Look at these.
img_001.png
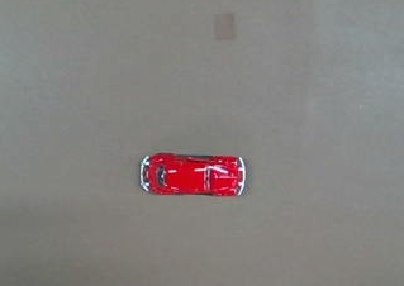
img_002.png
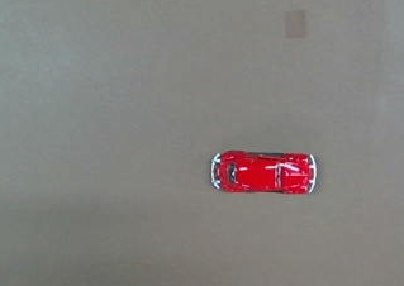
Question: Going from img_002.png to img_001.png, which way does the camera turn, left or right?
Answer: right

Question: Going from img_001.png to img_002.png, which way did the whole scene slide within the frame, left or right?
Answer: right

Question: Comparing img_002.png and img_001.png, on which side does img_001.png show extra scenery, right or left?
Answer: right

